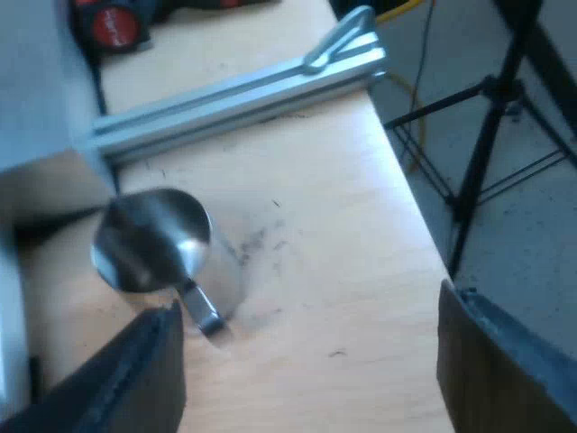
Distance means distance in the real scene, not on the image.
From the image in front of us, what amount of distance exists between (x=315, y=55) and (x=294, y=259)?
16.7 cm

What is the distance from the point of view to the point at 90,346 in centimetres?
39.3

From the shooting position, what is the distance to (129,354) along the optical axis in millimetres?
89

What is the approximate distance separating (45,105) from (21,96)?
22 mm

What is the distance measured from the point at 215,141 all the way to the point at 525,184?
101.7 cm

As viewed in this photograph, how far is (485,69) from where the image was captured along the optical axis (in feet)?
4.715

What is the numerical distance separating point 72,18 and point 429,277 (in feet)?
1.196

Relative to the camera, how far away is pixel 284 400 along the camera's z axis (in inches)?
14.37

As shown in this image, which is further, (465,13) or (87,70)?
(465,13)

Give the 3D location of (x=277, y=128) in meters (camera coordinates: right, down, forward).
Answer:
(-0.016, -0.082, 0.462)

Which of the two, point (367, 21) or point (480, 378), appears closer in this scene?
point (480, 378)

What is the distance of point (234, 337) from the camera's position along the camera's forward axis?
0.387 meters

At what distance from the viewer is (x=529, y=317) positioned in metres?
1.156

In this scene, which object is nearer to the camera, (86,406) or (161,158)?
(86,406)

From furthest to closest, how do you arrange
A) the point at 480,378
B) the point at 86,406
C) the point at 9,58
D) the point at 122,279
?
the point at 9,58 → the point at 122,279 → the point at 480,378 → the point at 86,406

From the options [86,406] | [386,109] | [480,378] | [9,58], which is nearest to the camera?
[86,406]

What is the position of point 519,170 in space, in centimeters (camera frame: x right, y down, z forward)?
(51.9, -12.9, 129.1)

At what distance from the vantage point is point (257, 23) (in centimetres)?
50.9

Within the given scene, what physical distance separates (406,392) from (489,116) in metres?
0.644

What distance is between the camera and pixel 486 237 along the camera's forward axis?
48.89 inches

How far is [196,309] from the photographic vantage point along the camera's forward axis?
0.313 metres

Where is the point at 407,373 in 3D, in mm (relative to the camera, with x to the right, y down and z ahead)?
(73, 98, 365)

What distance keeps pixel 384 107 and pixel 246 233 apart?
1075 millimetres
